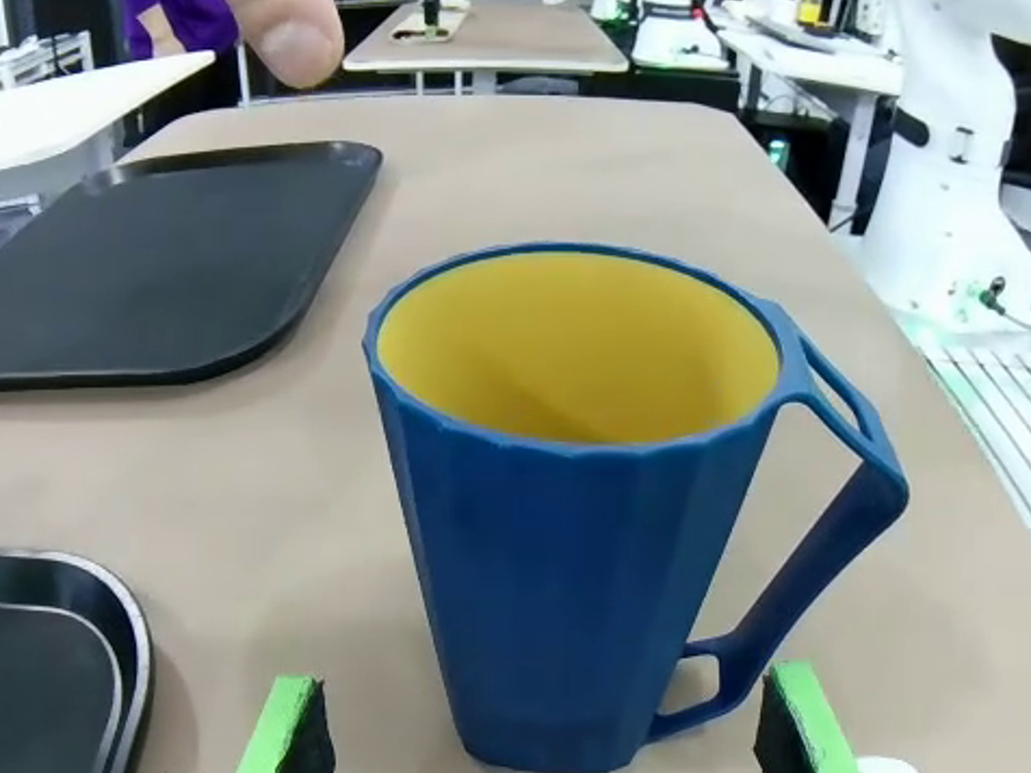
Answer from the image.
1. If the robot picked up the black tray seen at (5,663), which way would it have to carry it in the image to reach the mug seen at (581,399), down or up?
up
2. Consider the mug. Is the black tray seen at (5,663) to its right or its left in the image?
left
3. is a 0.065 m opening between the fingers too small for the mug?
yes
